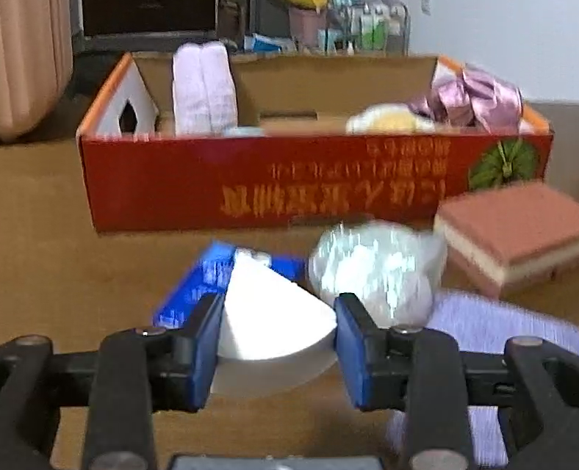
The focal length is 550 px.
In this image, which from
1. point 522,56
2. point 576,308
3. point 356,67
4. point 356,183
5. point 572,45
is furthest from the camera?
point 522,56

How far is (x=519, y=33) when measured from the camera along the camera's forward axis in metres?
1.22

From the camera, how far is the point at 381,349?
0.365 ft

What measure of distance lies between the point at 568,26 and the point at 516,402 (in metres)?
1.18

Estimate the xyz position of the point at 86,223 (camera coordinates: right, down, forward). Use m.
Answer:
(-0.140, -0.006, 0.363)

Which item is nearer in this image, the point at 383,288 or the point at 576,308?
the point at 383,288

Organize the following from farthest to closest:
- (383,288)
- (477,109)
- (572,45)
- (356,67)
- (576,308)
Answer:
(572,45) > (356,67) > (477,109) > (576,308) > (383,288)

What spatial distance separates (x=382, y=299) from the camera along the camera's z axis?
0.768ft

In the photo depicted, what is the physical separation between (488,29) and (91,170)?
134.7 centimetres

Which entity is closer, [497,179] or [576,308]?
[576,308]

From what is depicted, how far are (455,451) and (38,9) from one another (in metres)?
0.49

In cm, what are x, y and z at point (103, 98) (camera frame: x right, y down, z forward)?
(-13.7, -9.9, 38.0)

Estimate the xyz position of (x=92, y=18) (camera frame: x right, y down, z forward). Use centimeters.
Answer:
(-173.7, -187.0, 434.8)

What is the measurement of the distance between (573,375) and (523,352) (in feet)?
0.04

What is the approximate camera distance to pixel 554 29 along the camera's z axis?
3.500 feet

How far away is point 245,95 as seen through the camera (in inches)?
21.25

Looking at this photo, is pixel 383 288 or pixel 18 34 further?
pixel 18 34

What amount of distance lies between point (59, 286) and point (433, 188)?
0.25 meters

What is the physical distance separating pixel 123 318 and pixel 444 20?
5.413 feet

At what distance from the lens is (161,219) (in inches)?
13.84

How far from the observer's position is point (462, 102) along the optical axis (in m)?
0.39

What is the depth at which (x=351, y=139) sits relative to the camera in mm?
337

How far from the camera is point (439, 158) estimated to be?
35.3 centimetres
